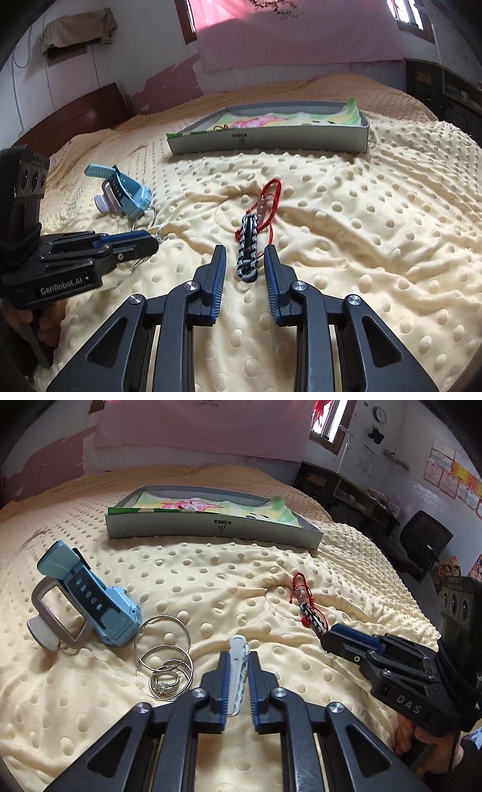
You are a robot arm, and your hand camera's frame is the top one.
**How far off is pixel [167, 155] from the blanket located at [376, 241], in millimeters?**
Around 369 mm.

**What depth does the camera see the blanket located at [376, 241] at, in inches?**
Around 4.1 in.

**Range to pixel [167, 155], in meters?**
Around 0.347 m.

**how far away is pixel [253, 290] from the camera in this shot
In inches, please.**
Around 4.3 in.

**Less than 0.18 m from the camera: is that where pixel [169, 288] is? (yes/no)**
Yes.

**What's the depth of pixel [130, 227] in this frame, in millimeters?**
Around 211 mm.

